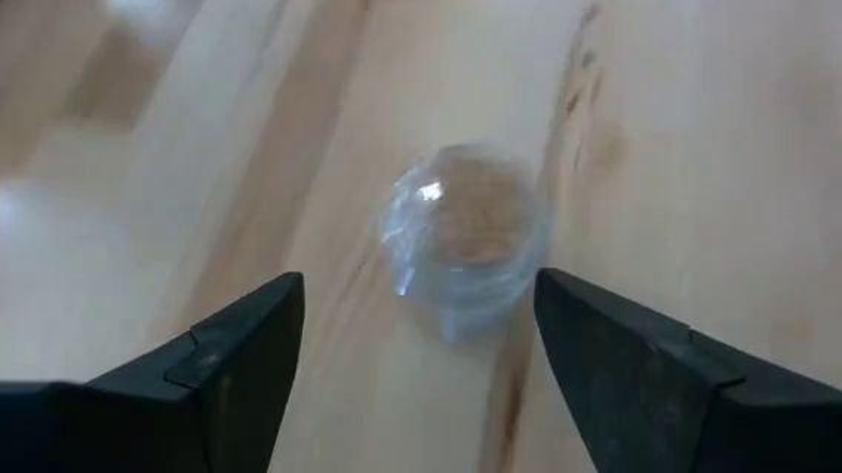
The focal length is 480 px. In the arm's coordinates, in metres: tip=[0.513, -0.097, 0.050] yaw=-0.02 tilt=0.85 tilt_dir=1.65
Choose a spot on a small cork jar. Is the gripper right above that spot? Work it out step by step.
Small cork jar: pixel (464, 235)
Where the gripper would land: (421, 344)
Gap right in the picture ~ 0.017 m
Gap up in the picture ~ 0.034 m
Picture right, in the arm's axes = (cos(yaw), sin(yaw)) = (cos(-0.02), sin(-0.02)) = (1.000, -0.020)
Picture up, in the arm's axes = (-sin(yaw), cos(yaw)) = (0.020, 1.000)
Move = gap right * picture right + gap up * picture up = 0.017 * (1.000, -0.020) + 0.034 * (0.020, 1.000) = (0.018, 0.034) m
Goal = tip + move = (0.513, -0.097) + (0.018, 0.034) = (0.531, -0.063) m
Distance to move = sqrt(0.018**2 + 0.034**2) = 0.038 m
Lined up (within 0.02 m)? 0.038 >= 0.02, so no
